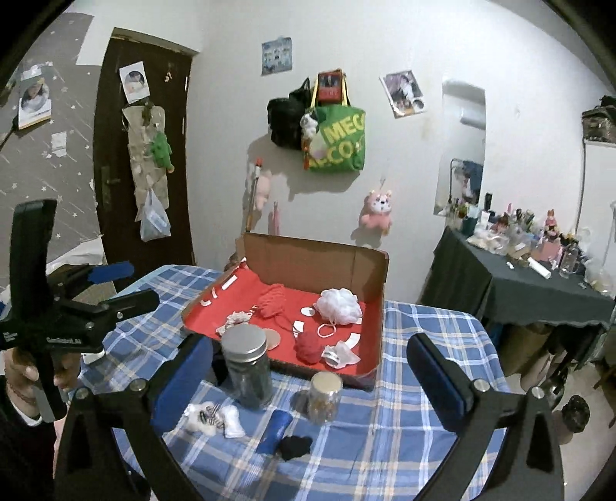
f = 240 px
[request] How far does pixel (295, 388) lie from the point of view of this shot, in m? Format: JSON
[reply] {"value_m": 0.33}
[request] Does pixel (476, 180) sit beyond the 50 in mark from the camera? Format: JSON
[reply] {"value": true}
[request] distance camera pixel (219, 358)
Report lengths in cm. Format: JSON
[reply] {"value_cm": 32}
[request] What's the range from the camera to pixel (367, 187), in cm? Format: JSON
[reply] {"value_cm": 127}
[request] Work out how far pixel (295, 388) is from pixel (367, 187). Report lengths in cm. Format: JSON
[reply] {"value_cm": 119}
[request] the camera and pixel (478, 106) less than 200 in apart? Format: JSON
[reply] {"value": true}
